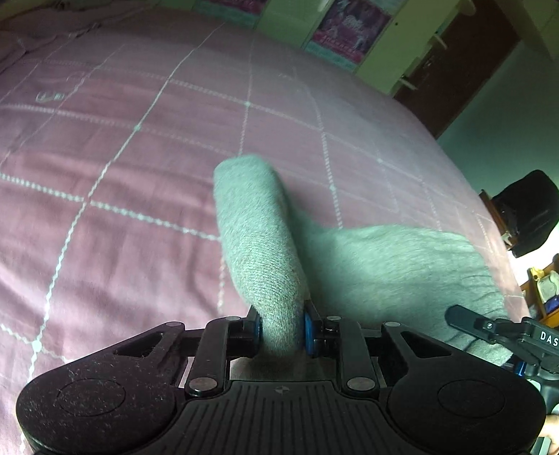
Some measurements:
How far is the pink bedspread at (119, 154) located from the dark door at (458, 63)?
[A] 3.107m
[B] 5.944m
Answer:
A
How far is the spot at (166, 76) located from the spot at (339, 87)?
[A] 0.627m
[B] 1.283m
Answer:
A
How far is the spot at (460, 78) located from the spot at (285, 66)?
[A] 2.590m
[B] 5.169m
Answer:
A
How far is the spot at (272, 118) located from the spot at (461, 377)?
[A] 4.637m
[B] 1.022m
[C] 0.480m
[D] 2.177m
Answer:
C
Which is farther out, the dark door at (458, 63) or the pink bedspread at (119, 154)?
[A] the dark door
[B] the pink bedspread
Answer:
A
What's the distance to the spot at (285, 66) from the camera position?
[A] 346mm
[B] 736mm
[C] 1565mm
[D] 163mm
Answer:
B
